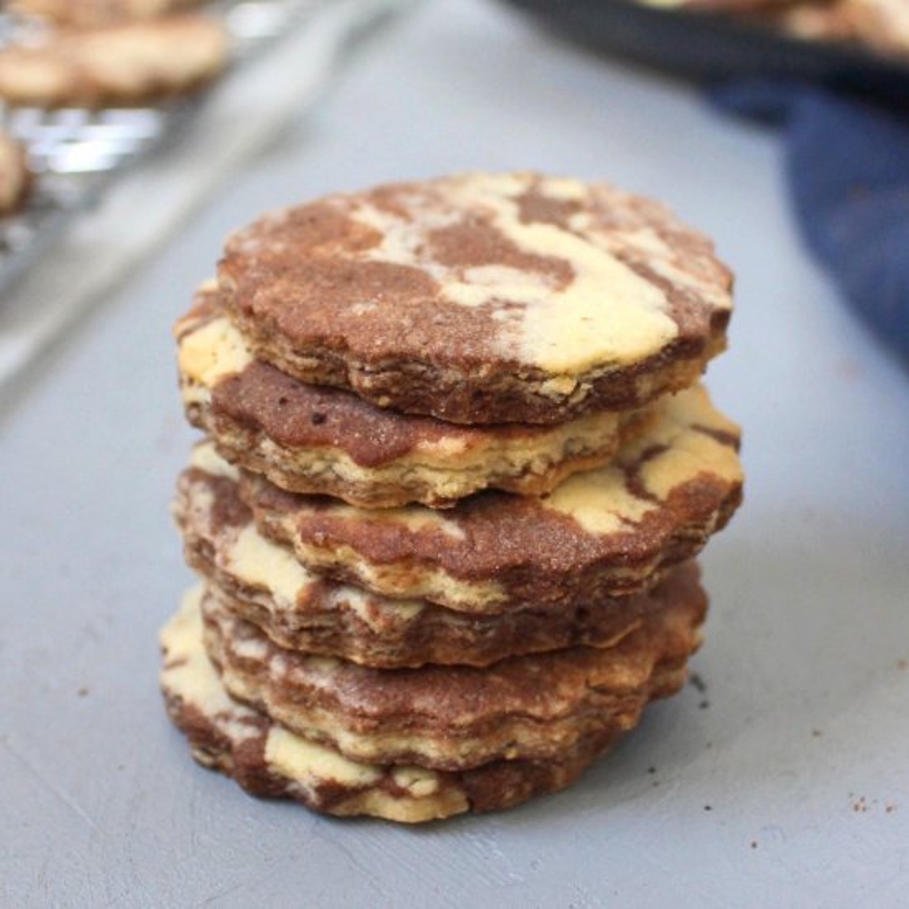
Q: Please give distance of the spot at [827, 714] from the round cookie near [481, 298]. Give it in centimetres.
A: About 8.1 cm apart.
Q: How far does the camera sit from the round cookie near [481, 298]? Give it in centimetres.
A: Close to 27.0 cm.
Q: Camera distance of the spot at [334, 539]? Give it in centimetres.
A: Roughly 26.4 cm from the viewpoint.
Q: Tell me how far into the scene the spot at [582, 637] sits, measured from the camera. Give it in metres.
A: 0.275 m.
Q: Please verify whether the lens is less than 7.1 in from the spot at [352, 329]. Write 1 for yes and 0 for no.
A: 0
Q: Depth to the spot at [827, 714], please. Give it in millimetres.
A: I'd estimate 303 mm.
